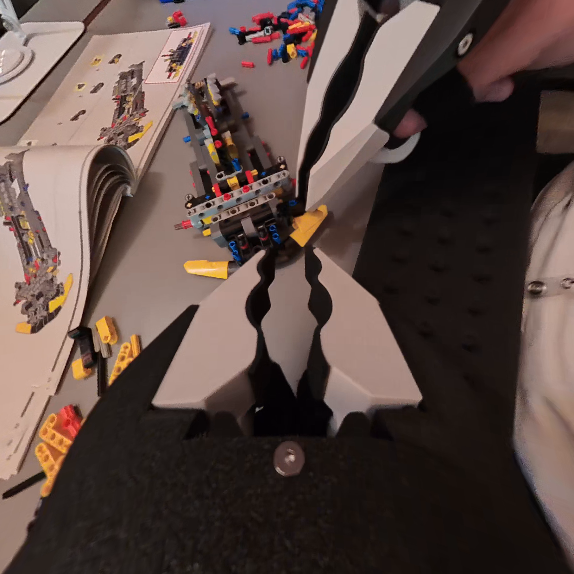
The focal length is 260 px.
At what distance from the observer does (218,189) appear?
203 mm

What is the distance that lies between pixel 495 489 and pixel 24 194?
0.338 meters

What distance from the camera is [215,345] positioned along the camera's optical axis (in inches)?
3.14

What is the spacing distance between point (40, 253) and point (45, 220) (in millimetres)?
29

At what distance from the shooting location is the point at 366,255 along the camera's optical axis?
6.93 inches

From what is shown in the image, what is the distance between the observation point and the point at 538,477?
0.461ft

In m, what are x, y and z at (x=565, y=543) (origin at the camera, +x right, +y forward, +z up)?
(0.144, 0.131, -0.132)

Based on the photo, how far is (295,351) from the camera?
17.8cm

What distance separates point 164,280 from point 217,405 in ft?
0.586

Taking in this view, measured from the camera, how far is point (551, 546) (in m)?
0.042

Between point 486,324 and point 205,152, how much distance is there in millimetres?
262

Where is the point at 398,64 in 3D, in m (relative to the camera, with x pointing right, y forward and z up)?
(0.046, 0.102, 0.092)

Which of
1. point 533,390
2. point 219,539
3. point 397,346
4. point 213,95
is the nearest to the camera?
point 219,539

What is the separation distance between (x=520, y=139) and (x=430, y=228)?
0.099 m

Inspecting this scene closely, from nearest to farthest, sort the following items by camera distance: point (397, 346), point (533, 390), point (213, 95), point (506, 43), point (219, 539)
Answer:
point (219, 539) < point (397, 346) < point (506, 43) < point (533, 390) < point (213, 95)

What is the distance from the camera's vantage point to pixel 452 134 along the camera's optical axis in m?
0.189

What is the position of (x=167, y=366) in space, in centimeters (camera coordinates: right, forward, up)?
(-3.4, 7.4, -2.2)

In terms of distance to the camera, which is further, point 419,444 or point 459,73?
point 459,73

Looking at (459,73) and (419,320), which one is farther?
(419,320)

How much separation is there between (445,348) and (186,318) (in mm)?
137

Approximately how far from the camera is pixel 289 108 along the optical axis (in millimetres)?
259

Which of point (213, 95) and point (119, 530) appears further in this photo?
point (213, 95)

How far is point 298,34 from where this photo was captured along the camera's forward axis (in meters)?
0.295
